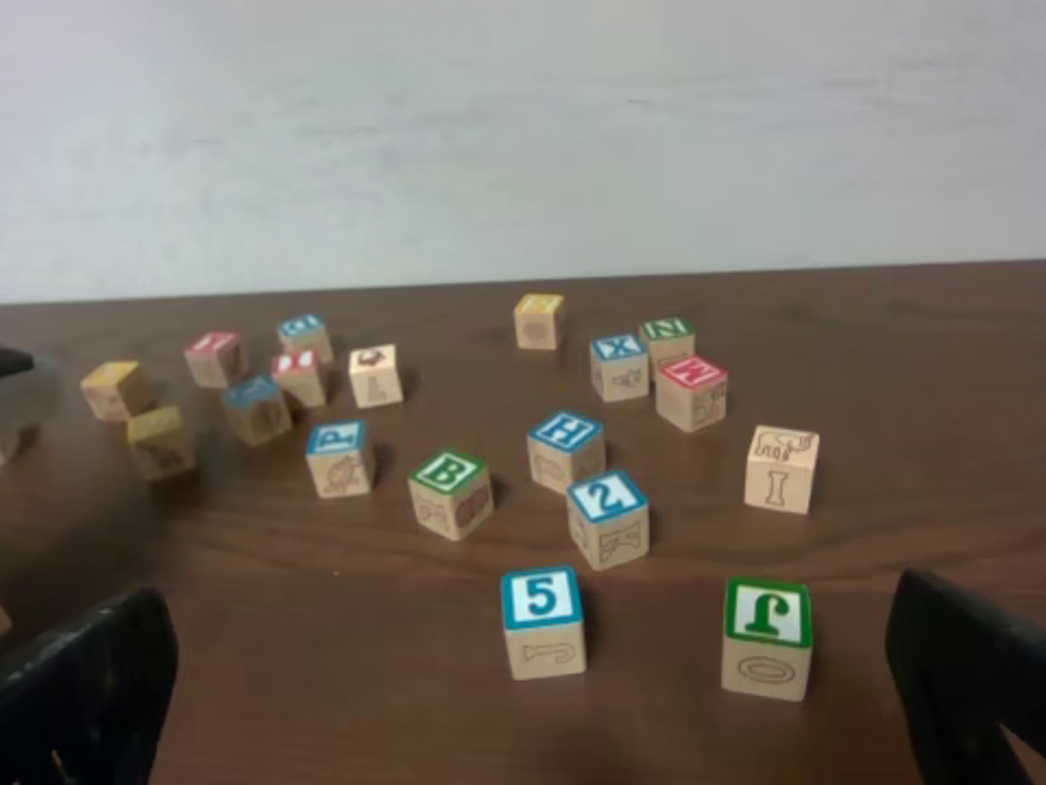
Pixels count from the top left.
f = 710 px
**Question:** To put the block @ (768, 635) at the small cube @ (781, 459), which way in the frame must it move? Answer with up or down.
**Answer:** Up.

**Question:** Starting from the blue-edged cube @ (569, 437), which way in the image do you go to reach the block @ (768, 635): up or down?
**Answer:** Down.

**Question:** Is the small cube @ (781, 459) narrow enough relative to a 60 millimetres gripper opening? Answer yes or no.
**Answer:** Yes.

